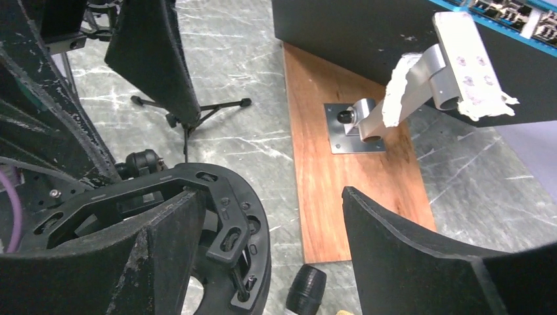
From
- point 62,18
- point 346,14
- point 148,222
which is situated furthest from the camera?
point 346,14

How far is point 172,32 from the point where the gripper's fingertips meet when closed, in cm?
12.2

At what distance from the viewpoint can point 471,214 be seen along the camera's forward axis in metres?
0.490

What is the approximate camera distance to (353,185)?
46.6 cm

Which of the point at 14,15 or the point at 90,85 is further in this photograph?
the point at 90,85

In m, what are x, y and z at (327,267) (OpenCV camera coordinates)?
(0.065, 0.165, 0.421)

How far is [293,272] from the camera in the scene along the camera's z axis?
1.352 ft

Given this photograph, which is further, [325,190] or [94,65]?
[94,65]

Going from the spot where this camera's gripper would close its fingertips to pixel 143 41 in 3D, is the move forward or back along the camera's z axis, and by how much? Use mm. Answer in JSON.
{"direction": "forward", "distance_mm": 36}

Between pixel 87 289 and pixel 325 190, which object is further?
pixel 325 190

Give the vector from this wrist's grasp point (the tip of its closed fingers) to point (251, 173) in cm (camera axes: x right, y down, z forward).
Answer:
(-4.6, 0.9, 31.4)

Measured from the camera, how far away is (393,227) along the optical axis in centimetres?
9.0

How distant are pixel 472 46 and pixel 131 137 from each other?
1.539 ft

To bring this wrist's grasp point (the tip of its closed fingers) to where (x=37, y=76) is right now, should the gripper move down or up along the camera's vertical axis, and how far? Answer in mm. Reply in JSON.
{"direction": "up", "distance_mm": 49}

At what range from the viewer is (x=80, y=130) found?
0.398 ft

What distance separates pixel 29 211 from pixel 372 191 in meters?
0.491

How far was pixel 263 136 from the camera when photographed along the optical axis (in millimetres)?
492

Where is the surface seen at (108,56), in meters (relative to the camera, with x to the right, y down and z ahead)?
(-0.122, -0.070, 0.197)

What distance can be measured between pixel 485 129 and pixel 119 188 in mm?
656

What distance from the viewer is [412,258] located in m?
0.068

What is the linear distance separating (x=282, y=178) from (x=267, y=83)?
7.49 inches

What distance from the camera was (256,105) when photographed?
0.515 m

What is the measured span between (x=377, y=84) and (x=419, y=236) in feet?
1.723

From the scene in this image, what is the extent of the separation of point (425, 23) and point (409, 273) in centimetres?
32.1

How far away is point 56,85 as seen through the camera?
0.112m

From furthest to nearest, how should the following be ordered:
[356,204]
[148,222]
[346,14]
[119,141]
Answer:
[119,141], [346,14], [356,204], [148,222]

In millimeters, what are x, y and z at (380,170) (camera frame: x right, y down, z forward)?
(164, 25, 483)
